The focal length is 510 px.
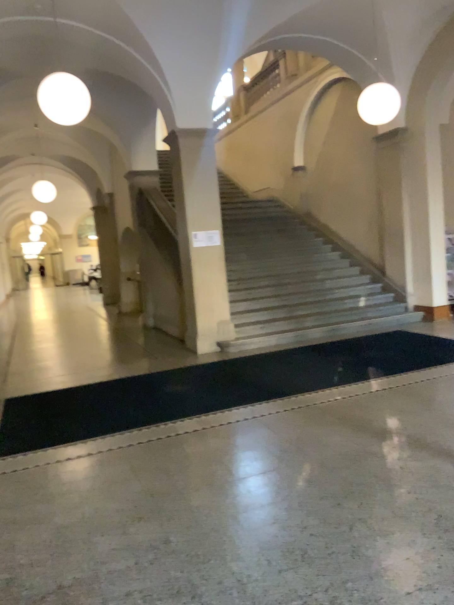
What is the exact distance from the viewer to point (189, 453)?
12.7 ft

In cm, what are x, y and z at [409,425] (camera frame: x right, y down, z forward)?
(147, 104, 405)

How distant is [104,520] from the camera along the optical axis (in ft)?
9.85

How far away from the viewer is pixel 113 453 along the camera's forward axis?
3.99 m

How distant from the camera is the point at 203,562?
254cm

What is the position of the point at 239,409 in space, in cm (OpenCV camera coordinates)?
(12, 108, 484)

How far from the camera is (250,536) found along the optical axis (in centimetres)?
271

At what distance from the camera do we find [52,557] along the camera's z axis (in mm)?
2656

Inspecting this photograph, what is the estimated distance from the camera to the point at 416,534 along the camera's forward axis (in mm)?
2609

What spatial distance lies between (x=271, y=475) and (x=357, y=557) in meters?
1.00

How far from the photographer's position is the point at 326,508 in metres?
2.92

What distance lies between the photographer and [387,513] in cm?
282

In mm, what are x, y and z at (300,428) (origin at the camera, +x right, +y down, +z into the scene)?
(622, 1104, 4227)

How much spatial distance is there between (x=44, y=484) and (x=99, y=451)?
576 mm
